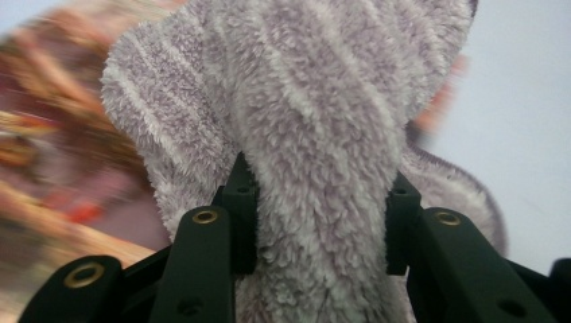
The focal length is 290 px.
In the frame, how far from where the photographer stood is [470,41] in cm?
19.0

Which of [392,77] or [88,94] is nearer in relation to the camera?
[392,77]

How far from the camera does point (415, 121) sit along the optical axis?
0.500 feet

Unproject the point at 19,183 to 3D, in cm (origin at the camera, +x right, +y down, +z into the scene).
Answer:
(-9.6, 0.8, 10.5)

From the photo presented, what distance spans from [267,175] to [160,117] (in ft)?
0.145

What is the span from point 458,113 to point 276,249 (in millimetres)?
139

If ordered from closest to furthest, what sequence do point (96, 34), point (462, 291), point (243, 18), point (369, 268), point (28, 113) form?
1. point (462, 291)
2. point (369, 268)
3. point (243, 18)
4. point (28, 113)
5. point (96, 34)

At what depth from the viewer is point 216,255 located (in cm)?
5.7

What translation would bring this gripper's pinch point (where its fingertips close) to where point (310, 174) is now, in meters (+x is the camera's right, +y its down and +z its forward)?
(-0.002, -0.003, -0.037)

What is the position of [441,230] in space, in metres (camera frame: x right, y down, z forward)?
(0.035, 0.016, 0.065)

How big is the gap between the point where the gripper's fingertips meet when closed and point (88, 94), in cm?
10.1

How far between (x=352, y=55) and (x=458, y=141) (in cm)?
9.8

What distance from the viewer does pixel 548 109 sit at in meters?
0.171

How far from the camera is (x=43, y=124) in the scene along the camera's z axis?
11.6 centimetres

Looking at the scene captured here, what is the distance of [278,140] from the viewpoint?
3.09 inches

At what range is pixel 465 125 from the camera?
6.15 inches

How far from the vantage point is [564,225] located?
13.7 centimetres

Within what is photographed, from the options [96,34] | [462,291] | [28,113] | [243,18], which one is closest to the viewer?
[462,291]

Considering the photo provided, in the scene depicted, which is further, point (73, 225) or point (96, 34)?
point (96, 34)

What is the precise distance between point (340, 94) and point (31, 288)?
11.2 centimetres

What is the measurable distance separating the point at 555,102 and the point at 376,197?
0.177 metres

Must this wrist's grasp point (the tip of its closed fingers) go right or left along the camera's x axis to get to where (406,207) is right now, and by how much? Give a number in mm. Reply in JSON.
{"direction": "right", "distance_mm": 22}

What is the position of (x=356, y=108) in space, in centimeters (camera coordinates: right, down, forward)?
(1.9, -1.4, 8.0)

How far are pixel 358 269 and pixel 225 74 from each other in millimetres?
69

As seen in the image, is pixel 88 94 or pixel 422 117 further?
pixel 422 117

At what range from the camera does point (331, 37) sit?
3.40 inches

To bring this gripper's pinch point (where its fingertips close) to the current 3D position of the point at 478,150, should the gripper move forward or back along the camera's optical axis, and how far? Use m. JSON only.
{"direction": "forward", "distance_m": 0.038}
